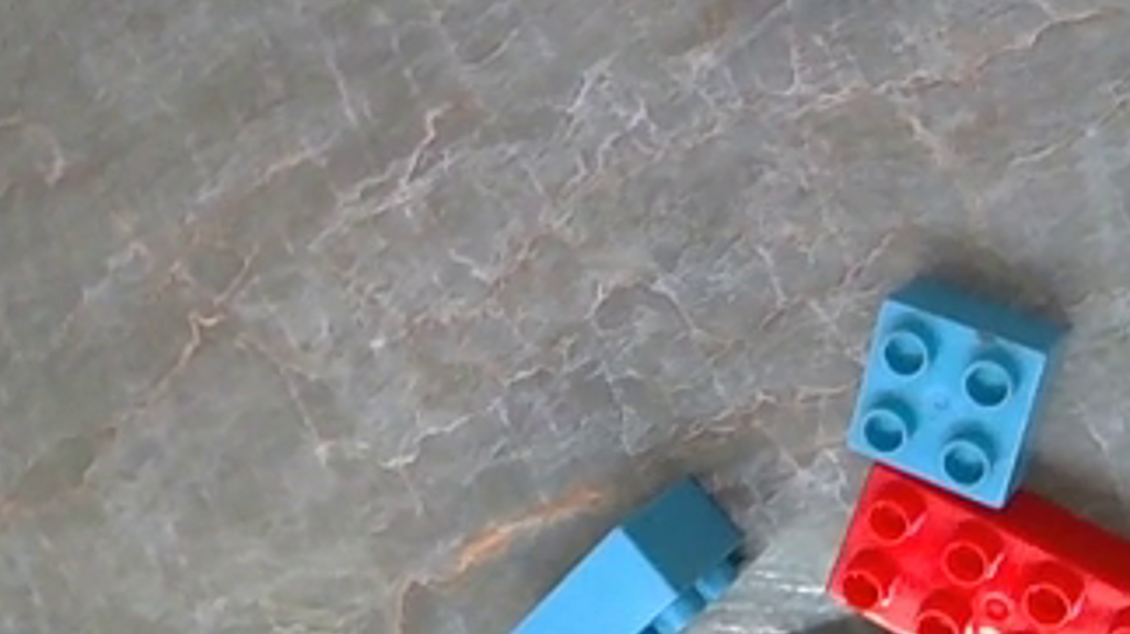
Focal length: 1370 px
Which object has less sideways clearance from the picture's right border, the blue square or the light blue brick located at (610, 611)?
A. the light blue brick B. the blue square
B
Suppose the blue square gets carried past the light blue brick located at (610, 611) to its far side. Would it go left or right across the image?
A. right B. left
B
